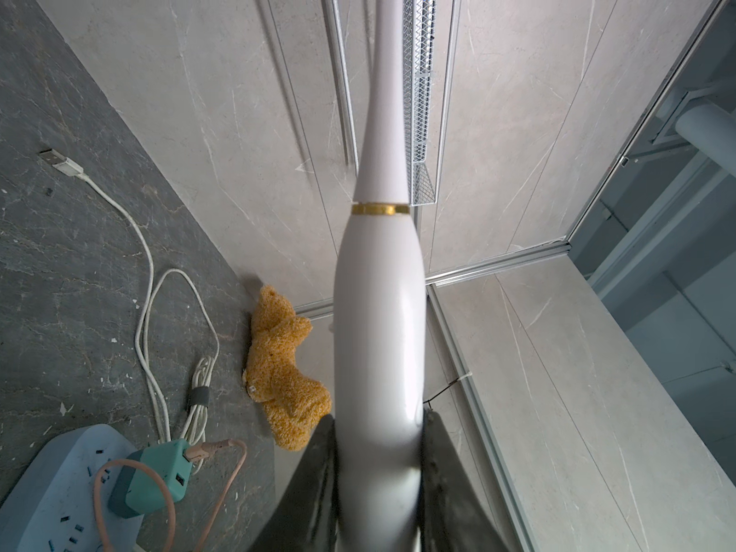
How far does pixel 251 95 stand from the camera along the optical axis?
439 millimetres

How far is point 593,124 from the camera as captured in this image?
23.42 inches

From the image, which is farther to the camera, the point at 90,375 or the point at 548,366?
the point at 548,366

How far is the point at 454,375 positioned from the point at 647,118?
67.8cm

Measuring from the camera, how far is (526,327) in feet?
2.754

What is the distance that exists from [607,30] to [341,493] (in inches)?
26.83

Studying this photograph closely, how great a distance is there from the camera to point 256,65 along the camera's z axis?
412mm

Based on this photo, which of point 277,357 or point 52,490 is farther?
point 277,357

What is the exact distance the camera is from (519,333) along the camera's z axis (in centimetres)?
83.1

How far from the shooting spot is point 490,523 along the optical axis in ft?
0.208

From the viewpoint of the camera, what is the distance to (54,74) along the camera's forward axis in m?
0.317

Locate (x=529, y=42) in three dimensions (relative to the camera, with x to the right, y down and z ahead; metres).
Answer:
(0.247, -0.334, 0.449)

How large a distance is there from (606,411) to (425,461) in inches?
34.11

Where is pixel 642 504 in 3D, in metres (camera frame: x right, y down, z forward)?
(0.554, 0.430, 0.614)

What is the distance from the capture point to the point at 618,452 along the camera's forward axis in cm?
66.3

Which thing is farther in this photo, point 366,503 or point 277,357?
point 277,357

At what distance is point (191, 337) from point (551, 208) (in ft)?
2.741
